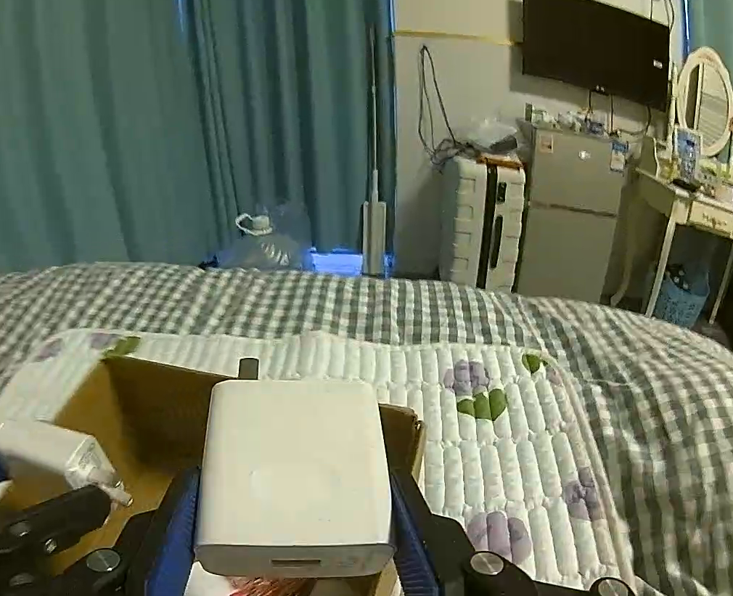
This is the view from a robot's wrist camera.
The distance from the grey fridge seen at (x=575, y=189) to point (x=287, y=151) is 4.4 feet.
Seen from the camera, the grey fridge seen at (x=575, y=189) lies at a depth of 5.2 feet.
In this photo, of the white charger seen at (x=43, y=452) and point (x=287, y=151), the more distant one is point (x=287, y=151).
Of point (x=335, y=533) and point (x=440, y=210), the one with the larger depth is point (x=440, y=210).
Measured from the camera, point (x=376, y=432) is 0.4 feet away.
Relative to the camera, point (x=536, y=195) sits at a depth of 5.3 feet.
